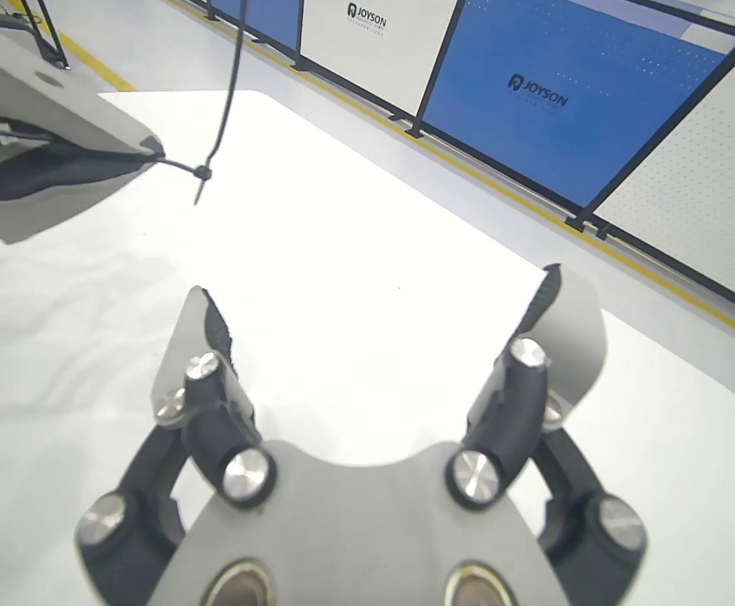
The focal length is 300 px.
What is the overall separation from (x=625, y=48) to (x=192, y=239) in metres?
2.159

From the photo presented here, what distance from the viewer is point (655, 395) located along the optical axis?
0.328 metres

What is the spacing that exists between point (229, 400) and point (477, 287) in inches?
13.41

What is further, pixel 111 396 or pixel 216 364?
pixel 111 396

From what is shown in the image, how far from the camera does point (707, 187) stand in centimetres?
131.3

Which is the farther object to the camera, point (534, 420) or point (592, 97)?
point (592, 97)

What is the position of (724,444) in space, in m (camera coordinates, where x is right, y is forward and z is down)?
(0.386, 0.309, 0.151)

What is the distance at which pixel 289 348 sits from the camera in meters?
0.275

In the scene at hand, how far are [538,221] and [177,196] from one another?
6.437 ft

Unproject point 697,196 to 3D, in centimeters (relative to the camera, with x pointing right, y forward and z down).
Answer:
(174.8, 136.2, -56.3)

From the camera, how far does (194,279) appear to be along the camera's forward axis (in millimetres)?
289

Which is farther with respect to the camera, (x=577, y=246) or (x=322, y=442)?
(x=577, y=246)

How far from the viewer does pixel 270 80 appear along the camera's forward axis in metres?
1.995

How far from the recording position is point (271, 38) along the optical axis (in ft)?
8.245

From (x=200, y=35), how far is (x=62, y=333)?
298.3 centimetres

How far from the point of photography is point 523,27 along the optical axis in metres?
1.460

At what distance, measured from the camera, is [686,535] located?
0.825 feet

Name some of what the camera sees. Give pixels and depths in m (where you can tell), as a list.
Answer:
- panel fence (563, 91): 1.501 m
- zip tie (204, 171)
